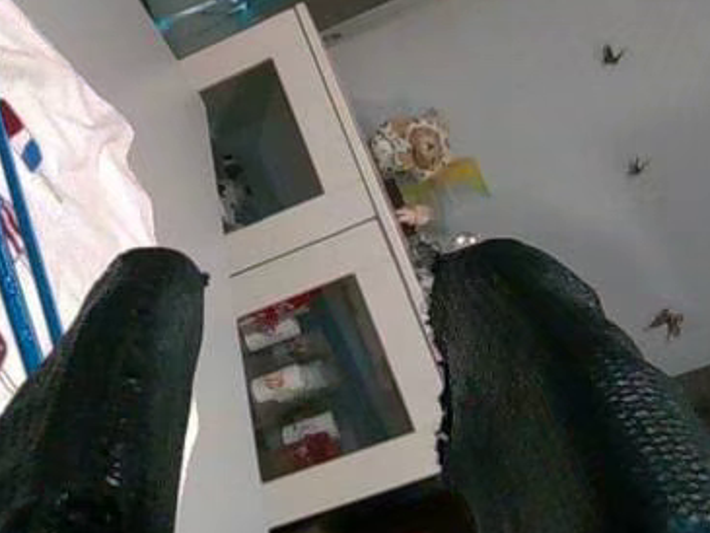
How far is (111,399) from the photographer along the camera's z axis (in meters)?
0.068

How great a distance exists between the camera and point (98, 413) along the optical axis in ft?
0.217

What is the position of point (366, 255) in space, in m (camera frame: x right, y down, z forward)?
(0.015, -0.018, 1.216)

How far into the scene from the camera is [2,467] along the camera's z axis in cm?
6.4

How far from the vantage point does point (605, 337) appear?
0.077 meters

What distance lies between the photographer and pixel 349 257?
4.002ft

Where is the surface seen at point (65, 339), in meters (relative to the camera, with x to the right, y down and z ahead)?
(-0.029, 0.007, 0.077)

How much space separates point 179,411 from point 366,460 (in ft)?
3.699

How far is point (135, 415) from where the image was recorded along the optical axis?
0.222ft

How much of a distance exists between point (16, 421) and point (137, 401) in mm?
11

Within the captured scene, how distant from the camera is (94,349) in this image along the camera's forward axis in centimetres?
7.3

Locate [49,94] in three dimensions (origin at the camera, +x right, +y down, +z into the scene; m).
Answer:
(-0.232, -0.130, 0.568)

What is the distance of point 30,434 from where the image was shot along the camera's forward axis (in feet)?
0.213

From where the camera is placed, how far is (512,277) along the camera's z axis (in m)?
0.091

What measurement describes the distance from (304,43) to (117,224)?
72.5cm

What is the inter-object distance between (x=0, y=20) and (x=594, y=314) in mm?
557
